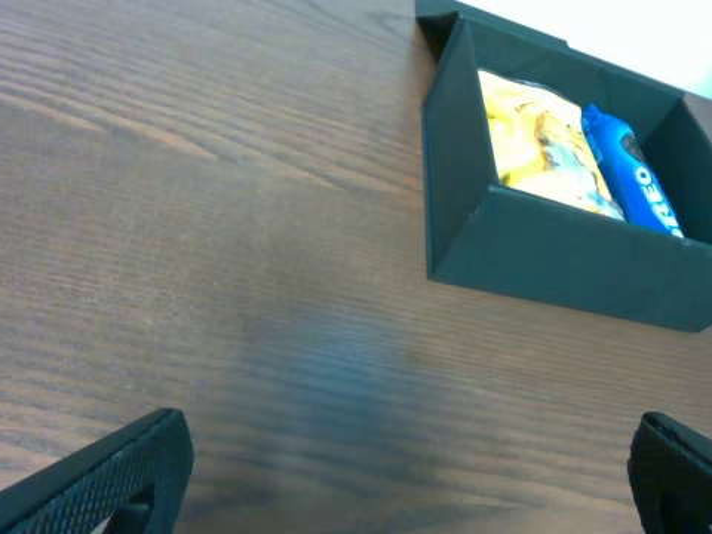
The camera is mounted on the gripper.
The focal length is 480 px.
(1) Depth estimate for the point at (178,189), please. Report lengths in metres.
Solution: Approximately 0.279 metres.
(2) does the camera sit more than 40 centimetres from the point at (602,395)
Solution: Nope.
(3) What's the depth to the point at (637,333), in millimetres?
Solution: Approximately 301 millimetres.
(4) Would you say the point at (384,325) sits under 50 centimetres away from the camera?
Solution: Yep.
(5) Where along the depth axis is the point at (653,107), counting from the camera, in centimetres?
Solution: Approximately 36.9 centimetres.
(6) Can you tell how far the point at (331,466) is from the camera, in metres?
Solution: Approximately 0.208 metres.
